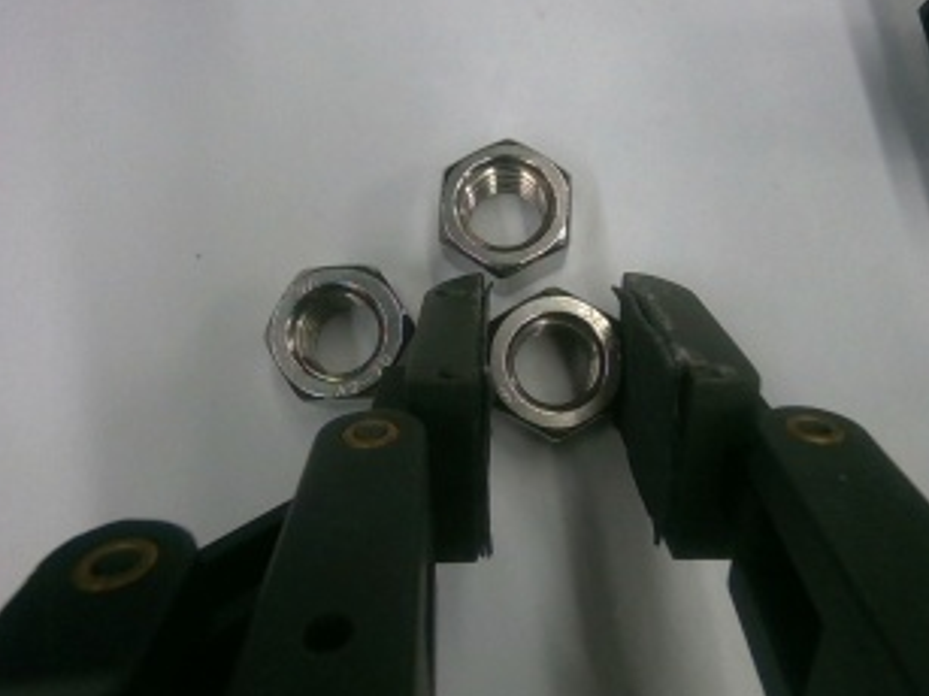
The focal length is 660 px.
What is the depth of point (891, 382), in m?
0.11
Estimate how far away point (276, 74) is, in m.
0.12
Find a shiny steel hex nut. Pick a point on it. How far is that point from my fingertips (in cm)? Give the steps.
Where the fingertips would meet: pixel (559, 389), depth ≈ 11.2 cm
Shiny steel hex nut: pixel (555, 313), depth ≈ 9.4 cm
Forward = object depth - fingertip depth = 9.4 - 11.2 = -1.8 cm
Right of the fingertips ≈ -0.2 cm
Down from the fingertips ≈ -1.2 cm
Straight-line distance = √(forward² + right² + down²) = √((-1.8)² + (-0.2)² + (-1.2)²) = 2.2 cm
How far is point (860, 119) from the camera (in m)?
0.12
